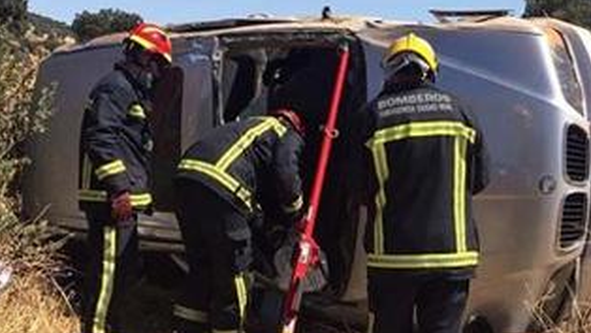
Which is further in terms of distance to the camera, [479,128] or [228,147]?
[228,147]

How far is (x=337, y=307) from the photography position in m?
5.60

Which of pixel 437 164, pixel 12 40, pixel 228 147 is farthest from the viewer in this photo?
pixel 12 40

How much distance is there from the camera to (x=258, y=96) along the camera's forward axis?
6238mm

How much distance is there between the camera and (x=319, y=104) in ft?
19.4

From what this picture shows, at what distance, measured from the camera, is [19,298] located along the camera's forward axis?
5.35 metres

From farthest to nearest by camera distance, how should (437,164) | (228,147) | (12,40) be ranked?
(12,40)
(228,147)
(437,164)

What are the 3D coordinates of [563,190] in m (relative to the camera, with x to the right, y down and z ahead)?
(1.23, 0.11, 4.87)

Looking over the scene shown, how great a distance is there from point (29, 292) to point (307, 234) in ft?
4.69

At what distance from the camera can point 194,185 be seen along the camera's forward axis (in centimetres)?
553

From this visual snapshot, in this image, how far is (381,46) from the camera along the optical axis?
5408 millimetres

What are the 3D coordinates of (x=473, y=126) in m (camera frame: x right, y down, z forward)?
(0.77, -0.17, 4.63)

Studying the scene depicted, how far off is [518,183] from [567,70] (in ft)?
2.12

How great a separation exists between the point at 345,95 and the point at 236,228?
2.96 feet

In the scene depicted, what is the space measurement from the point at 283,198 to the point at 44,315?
1.29 meters

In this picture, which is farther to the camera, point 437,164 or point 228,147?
point 228,147

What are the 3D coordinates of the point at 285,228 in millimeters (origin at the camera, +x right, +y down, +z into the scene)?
(-55, 336, 5826)

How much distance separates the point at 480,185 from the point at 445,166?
0.79 ft

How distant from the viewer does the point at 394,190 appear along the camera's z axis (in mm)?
4615

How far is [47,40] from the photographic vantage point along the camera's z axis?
316 inches

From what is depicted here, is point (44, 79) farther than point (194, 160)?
Yes

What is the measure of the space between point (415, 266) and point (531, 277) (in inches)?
30.0

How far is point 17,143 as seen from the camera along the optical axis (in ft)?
21.6
